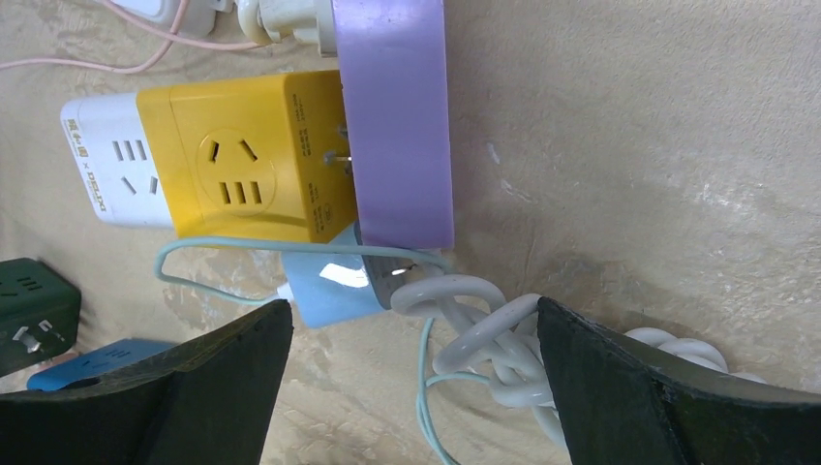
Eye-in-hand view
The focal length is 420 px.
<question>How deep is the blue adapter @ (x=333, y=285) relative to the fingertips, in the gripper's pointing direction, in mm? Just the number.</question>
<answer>27</answer>
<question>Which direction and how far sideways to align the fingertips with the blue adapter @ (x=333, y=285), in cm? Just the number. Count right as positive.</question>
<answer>-3.5</answer>
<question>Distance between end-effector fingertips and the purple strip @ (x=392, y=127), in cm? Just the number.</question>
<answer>6.4</answer>
